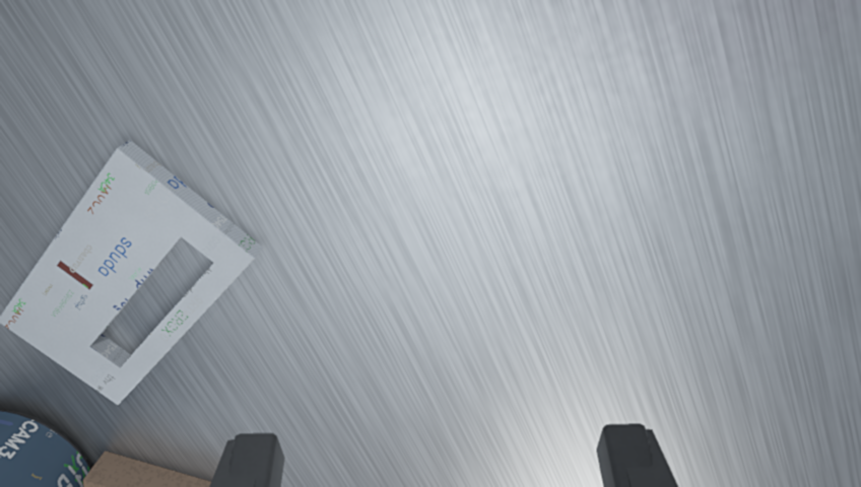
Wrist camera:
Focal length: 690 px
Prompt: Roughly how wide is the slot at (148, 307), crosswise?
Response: about 1.5 centimeters

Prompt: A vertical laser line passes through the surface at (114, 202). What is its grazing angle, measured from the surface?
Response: about 90°

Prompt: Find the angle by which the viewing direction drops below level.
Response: about 60°

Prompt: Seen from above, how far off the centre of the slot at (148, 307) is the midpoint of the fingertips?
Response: about 14.3 centimeters

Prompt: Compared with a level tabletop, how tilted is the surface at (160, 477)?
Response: about 90°

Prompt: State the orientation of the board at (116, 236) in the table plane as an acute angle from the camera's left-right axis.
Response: about 48°

